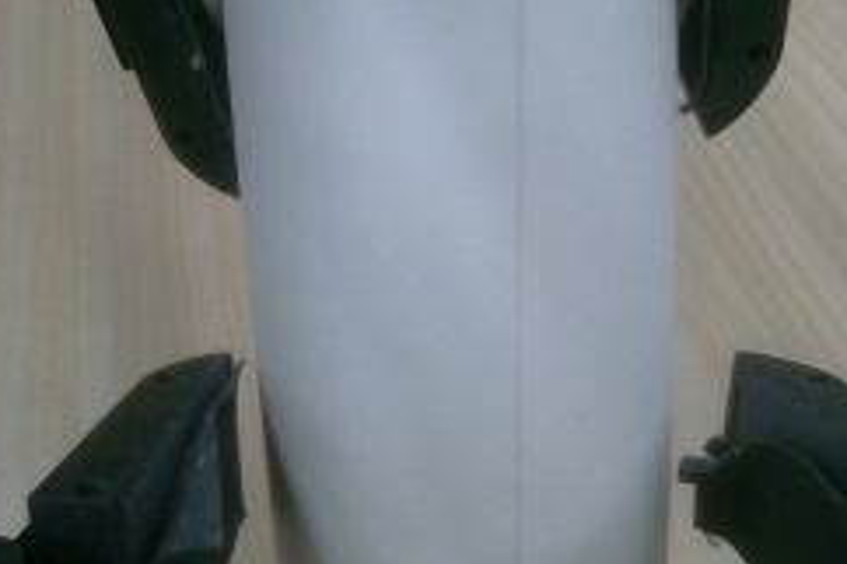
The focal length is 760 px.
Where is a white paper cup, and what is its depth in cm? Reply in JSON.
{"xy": [453, 57], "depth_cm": 7.6}
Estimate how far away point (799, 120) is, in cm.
25.3
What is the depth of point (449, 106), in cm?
7.7
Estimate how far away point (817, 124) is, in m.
0.253
